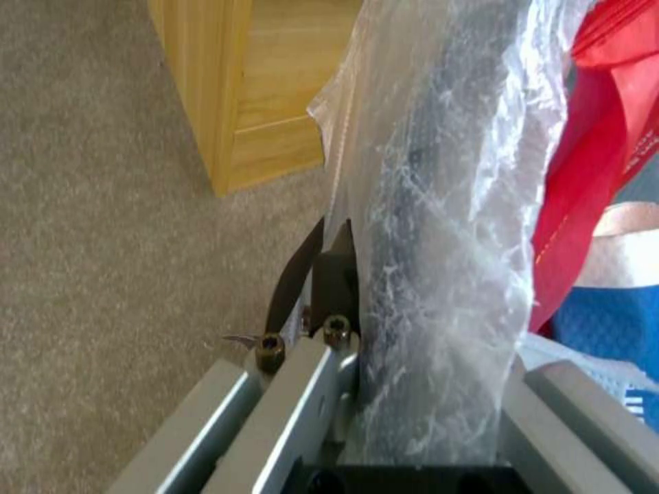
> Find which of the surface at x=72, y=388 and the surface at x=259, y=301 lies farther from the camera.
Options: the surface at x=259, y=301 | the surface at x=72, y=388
the surface at x=259, y=301
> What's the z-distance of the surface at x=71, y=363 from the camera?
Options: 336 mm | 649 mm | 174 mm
336 mm
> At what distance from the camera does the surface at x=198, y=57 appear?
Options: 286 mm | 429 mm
429 mm
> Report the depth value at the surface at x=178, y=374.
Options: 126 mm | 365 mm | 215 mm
365 mm
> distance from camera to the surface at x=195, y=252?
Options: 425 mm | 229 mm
425 mm
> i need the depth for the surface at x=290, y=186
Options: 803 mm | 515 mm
515 mm
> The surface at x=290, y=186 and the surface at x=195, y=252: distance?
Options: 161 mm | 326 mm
161 mm
